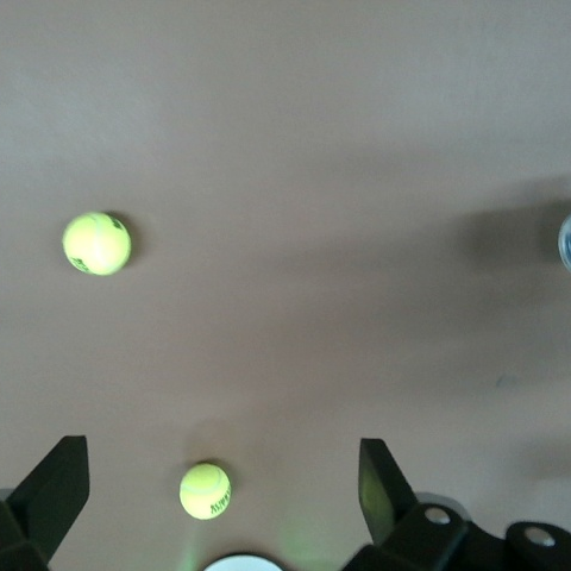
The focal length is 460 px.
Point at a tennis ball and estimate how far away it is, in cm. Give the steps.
Position in the image: (205, 489)
Opposite edges: (179, 491), (231, 491)
Size in pixels = 231 - 179 = 52 px
Actual size ≈ 6.9 cm
Depth = focal length · actual size / size in pixels = 460 · 6.9 / 52 = 61.0 cm
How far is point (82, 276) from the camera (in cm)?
55.5
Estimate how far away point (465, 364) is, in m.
0.61
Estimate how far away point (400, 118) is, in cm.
50.8
